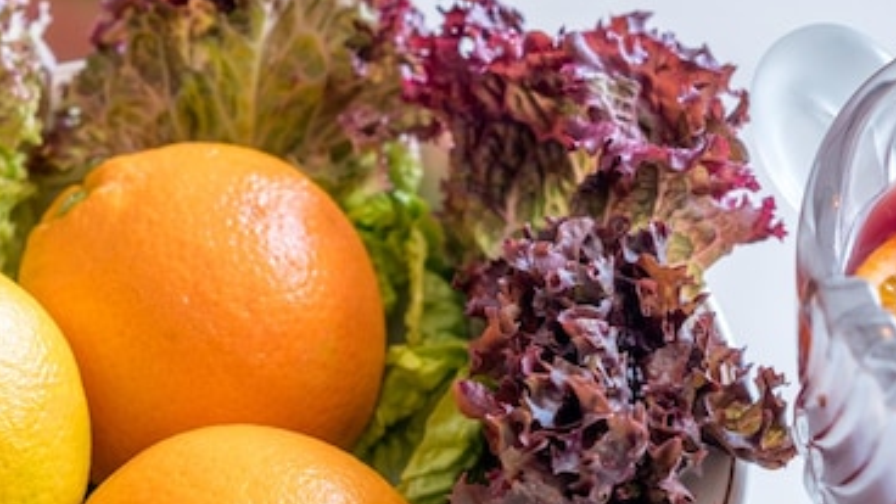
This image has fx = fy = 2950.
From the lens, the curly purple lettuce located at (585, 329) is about 601 millimetres away.
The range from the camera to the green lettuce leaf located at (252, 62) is 697 millimetres.
